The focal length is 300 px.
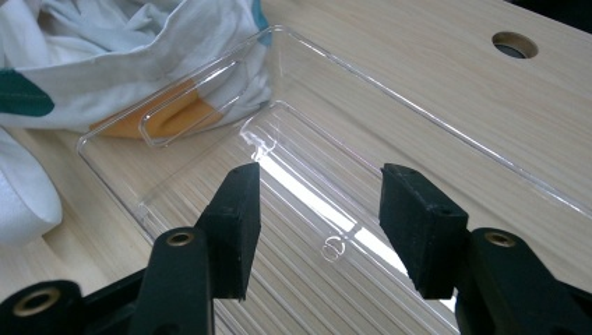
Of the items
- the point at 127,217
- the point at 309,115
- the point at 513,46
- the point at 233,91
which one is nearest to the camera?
the point at 127,217

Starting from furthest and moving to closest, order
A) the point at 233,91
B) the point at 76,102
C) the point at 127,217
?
the point at 233,91, the point at 127,217, the point at 76,102

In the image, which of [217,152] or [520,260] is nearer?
[520,260]

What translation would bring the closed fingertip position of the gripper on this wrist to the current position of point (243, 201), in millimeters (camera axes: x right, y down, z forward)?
(-23, 1, -32)

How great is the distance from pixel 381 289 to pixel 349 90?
0.601 feet

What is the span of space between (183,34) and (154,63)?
0.03 meters

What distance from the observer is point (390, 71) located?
309 mm

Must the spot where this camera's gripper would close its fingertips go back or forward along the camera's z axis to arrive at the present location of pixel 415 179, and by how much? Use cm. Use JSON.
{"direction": "back", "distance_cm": 2.3}

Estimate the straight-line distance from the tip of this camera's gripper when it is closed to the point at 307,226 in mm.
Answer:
113

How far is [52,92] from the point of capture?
18.4 cm

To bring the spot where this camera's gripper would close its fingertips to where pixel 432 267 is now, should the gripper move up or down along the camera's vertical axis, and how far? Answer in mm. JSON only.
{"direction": "down", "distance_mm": 17}

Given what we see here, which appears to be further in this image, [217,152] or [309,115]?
[309,115]

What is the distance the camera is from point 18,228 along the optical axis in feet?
0.58

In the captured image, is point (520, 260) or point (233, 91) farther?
point (233, 91)

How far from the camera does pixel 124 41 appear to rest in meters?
0.29

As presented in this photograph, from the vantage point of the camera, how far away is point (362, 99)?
0.946 feet

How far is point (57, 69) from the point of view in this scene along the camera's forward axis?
16.4 centimetres

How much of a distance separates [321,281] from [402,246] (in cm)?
12.4

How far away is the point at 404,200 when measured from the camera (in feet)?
0.29

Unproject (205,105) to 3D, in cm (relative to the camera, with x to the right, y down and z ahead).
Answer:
(-7.1, -5.0, 24.1)

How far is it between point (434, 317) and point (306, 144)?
0.15 m

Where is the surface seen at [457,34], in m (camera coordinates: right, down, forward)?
(0.187, -0.155, 0.346)

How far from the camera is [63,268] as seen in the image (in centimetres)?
20.0

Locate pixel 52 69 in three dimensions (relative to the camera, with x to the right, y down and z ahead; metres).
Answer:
(-0.133, -0.054, 0.164)

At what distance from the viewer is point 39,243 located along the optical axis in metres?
0.21

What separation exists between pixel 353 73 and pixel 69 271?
0.29m

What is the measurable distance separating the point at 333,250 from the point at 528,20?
0.38 meters
